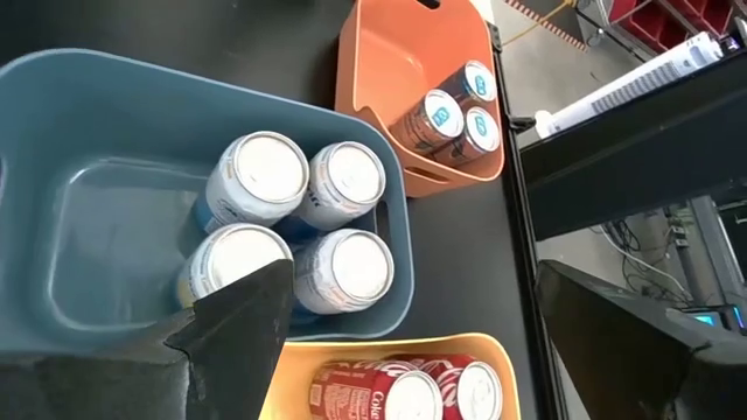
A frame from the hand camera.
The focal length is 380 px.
| in-plane offset from the gripper axis to the blue bin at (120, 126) | 207 millimeters left / 17 millimeters up |
| in-plane offset from the gripper axis to the can at (375, 390) | 15 millimeters left / 165 millimeters down |
| the can at (375, 390) forward distance from tips along the gripper's pointing direction | 118 millimeters |
| remaining fingertip advance to the blue bin | 191 millimeters |
